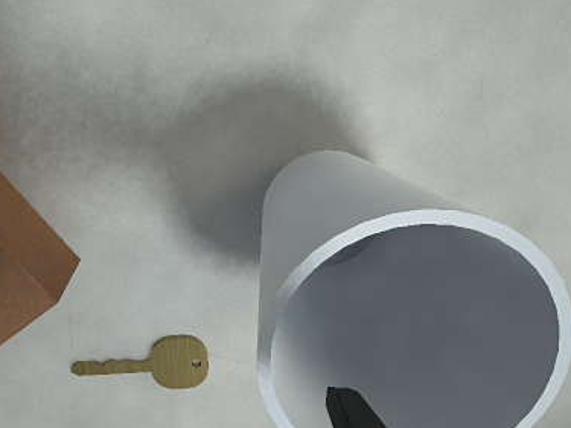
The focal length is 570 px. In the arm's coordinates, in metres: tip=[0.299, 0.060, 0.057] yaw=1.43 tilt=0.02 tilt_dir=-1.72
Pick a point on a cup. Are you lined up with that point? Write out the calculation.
Cup: at (402, 316)
Going straight down, the gripper lands at: (171, 220)
Gap right in the image ≈ 0.074 m
Gap up in the image ≈ -0.013 m
Image right, in the arm's axes = (cos(yaw), sin(yaw)) = (cos(1.43), sin(1.43)) = (0.140, 0.990)
Image up, in the arm's axes = (-sin(yaw), cos(yaw)) = (-0.990, 0.140)
Move = gap right × image right + gap up × image up = 0.074 × (0.140, 0.990) + (-0.013) × (-0.990, 0.140) = (0.023, 0.071) m
New position = tip + move = (0.299, 0.060) + (0.023, 0.071) = (0.322, 0.131) m
Length of the move = √(0.023² + 0.071²) = 0.075 m
Lined up (within 0.02 m)? 0.075 ≥ 0.02, so no
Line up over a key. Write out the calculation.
Key: at (162, 363)
Going straight down, the gripper lands at: (171, 220)
Gap right in the image ≈ -0.004 m
Gap up in the image ≈ -0.060 m
Image right, in the arm's axes = (cos(yaw), sin(yaw)) = (cos(1.43), sin(1.43)) = (0.140, 0.990)
Image up, in the arm's axes = (-sin(yaw), cos(yaw)) = (-0.990, 0.140)
Move = gap right × image right + gap up × image up = -0.004 × (0.140, 0.990) + (-0.060) × (-0.990, 0.140) = (0.059, -0.012) m
New position = tip + move = (0.299, 0.060) + (0.059, -0.012) = (0.358, 0.048) m
Length of the move = √(0.059² + (-0.012)²) = 0.060 m
Lined up before moving (within 0.02 m)? 0.060 ≥ 0.02, so no
